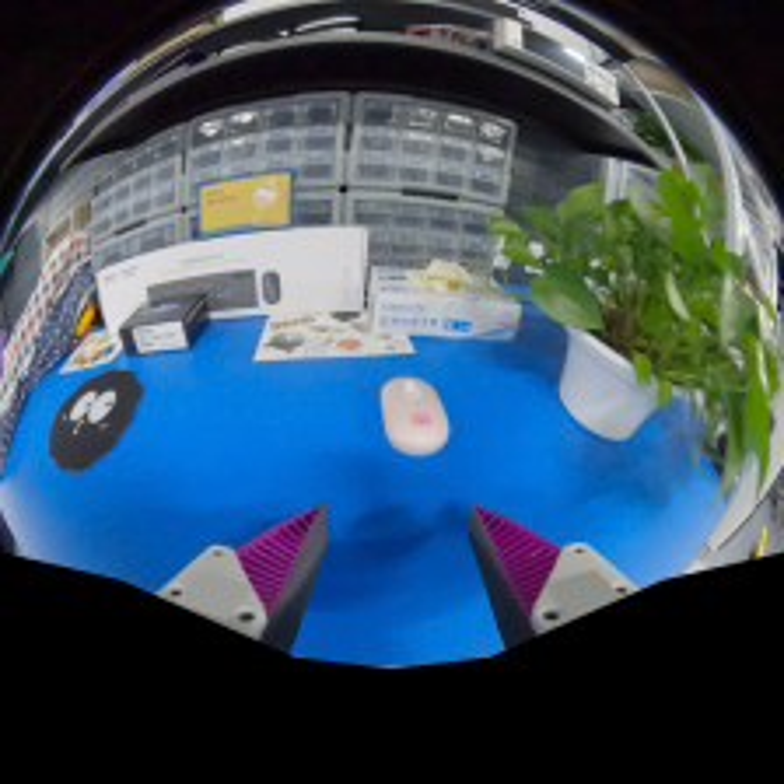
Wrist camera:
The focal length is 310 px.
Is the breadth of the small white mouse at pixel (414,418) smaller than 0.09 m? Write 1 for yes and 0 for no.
1

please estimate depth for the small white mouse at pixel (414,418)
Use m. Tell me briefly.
0.262 m or so.

